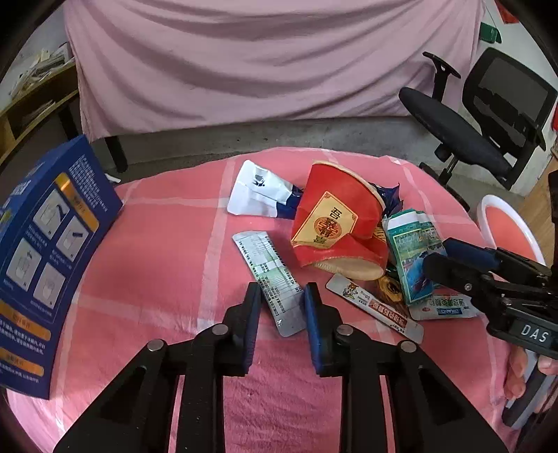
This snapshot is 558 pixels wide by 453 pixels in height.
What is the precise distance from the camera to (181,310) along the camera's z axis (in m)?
0.106

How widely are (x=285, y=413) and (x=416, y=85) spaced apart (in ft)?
3.784

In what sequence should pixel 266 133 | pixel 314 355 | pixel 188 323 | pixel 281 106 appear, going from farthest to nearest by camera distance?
1. pixel 266 133
2. pixel 281 106
3. pixel 188 323
4. pixel 314 355

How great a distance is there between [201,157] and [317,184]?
1030 millimetres

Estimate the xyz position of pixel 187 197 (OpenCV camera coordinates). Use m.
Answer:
(-0.077, -0.031, 0.166)

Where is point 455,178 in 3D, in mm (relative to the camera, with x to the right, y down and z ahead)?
(1260, -401, 1110)

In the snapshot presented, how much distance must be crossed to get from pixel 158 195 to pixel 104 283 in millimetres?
92

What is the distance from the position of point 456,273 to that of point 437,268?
16 mm

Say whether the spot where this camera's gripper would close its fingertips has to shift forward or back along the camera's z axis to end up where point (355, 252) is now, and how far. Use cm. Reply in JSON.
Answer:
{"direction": "back", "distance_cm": 3.3}

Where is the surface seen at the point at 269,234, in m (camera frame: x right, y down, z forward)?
(-0.007, 0.000, 0.149)

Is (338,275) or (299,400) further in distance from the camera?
(338,275)

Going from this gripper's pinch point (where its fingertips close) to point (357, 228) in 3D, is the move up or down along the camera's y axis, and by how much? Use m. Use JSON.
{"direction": "up", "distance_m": 0.039}

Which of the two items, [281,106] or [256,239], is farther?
[281,106]

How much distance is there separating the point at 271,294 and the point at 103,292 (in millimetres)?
114

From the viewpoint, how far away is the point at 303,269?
0.134 m

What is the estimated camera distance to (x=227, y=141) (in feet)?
3.194

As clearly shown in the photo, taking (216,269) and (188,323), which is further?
(216,269)

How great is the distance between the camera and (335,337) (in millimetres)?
74

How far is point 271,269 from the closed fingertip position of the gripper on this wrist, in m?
0.015

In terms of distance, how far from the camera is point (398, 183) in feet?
0.686

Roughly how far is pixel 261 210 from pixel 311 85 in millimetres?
807

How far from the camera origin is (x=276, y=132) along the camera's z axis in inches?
37.84

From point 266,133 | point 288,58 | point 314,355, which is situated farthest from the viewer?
point 266,133

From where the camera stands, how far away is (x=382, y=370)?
61 millimetres

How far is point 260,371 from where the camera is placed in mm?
90

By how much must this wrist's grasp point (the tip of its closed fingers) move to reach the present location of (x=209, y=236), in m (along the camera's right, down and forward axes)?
(-0.049, -0.034, 0.012)

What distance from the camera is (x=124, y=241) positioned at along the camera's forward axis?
0.130 metres
